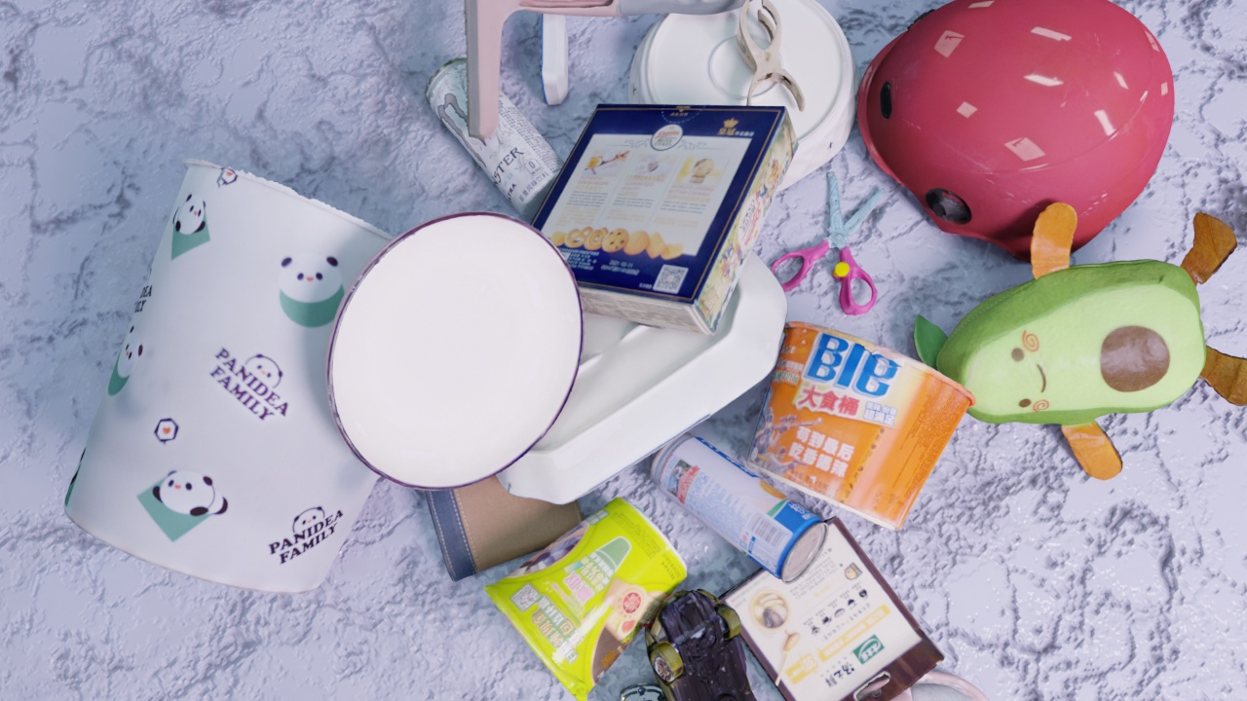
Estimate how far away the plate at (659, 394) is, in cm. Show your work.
Edge pixels: (498, 475), (784, 294)
Physical span parallel to the image plane ≈ 26.0 cm
Span in pixels = √((784 - 498)² + (475 - 294)²) = 338 px
Focal length ≈ 890 px
Depth = focal length · physical span / span in pixels = 890 · 26.0 / 338 = 68.5 cm
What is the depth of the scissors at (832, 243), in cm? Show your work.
Edge pixels: (829, 172), (860, 314)
Physical span parallel to the image plane ≈ 12.4 cm
Span in pixels = √((860 - 829)² + (314 - 172)²) = 145 px
Depth = focal length · physical span / span in pixels = 890 · 12.4 / 145 = 76.1 cm
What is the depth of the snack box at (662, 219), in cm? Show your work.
Edge pixels: (532, 220), (764, 219)
Physical span parallel to the image plane ≈ 18.0 cm
Span in pixels = √((764 - 532)² + (220 - 219)²) = 232 px
Depth = focal length · physical span / span in pixels = 890 · 18.0 / 232 = 69.1 cm
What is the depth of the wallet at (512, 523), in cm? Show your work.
Edge pixels: (439, 545), (577, 502)
Physical span parallel to the image plane ≈ 11.6 cm
Span in pixels = √((577 - 439)² + (545 - 502)²) = 145 px
Depth = focal length · physical span / span in pixels = 890 · 11.6 / 145 = 71.2 cm
